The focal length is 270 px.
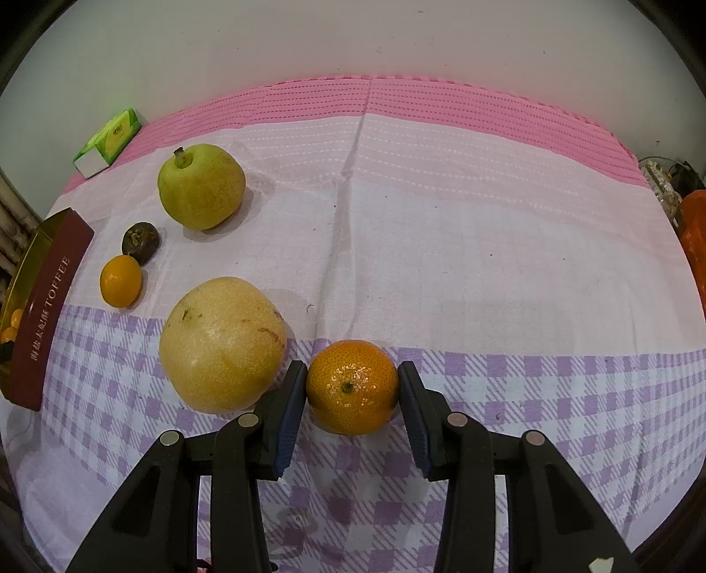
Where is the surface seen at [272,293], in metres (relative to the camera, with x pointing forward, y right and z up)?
(0.157, -0.047, 0.003)

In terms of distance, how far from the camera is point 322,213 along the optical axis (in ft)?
0.60

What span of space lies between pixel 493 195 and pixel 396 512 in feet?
0.73

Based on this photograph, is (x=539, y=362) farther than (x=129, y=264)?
No

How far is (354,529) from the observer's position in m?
0.09

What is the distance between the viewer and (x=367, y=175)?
0.19 metres

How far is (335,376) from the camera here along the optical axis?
0.10 meters

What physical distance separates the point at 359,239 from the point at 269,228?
65 millimetres

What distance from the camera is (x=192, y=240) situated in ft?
0.60

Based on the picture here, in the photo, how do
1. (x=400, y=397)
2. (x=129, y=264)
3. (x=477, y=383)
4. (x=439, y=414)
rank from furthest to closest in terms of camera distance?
(x=129, y=264) > (x=477, y=383) > (x=400, y=397) > (x=439, y=414)

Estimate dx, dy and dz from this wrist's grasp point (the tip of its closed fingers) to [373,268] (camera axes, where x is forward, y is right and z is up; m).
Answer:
(0.027, 0.012, 0.054)

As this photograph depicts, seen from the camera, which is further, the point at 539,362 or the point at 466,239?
the point at 466,239

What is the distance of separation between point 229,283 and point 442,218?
0.14 meters

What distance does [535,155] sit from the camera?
21.6 cm

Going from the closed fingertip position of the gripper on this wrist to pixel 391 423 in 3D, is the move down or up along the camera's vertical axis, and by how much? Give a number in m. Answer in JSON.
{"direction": "down", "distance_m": 0.022}

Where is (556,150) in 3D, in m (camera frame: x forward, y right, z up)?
(0.224, 0.250, 0.182)

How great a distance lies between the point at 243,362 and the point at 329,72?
1.360ft

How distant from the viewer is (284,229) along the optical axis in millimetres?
178

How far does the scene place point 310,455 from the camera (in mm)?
114

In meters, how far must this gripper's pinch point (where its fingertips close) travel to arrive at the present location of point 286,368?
0.04

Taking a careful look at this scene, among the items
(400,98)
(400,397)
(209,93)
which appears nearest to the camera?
(400,397)

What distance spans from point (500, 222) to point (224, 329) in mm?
189

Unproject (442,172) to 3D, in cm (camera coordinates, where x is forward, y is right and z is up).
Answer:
(19.8, 7.5, 10.4)

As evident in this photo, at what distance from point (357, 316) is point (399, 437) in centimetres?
6.5

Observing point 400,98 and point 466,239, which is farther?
point 400,98

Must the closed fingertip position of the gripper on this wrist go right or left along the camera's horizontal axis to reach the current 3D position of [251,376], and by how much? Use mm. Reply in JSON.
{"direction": "left", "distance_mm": 42}

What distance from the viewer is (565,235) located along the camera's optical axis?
0.17 metres
